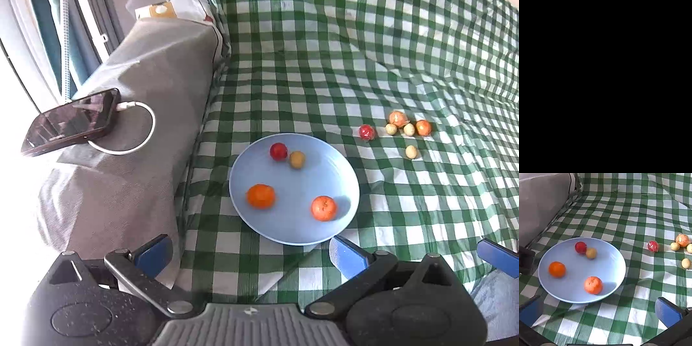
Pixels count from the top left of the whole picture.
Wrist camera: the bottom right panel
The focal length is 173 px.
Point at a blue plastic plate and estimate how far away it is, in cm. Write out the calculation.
Location: (613, 278)
Endpoints: (538, 270), (626, 270)
Apparent span = 626 − 538 = 88 px
Physical span ≈ 19.2 cm
Distance = focal length × physical span ÷ apparent span = 173 × 19.2 ÷ 88 = 37.7 cm
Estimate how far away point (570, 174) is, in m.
0.545
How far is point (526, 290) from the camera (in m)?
0.348
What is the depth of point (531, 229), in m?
0.426
